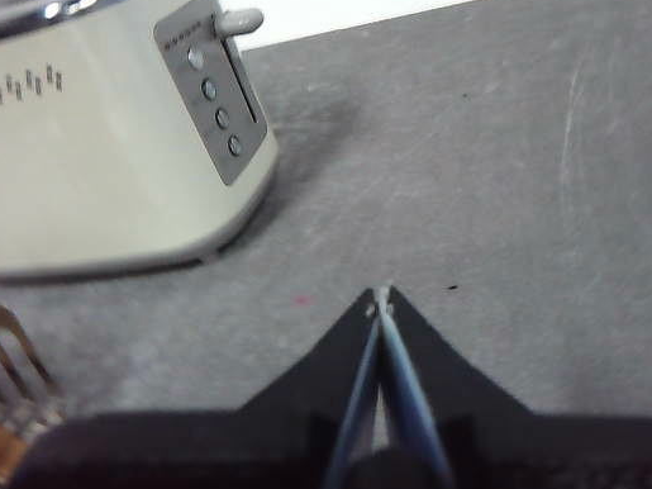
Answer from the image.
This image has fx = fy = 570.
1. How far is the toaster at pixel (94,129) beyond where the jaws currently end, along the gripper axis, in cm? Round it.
Something like 21 cm.
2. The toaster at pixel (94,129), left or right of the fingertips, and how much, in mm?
164 mm left.
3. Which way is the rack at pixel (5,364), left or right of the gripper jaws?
Left!
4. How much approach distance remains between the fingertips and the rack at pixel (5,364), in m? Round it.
Around 0.16 m to go.
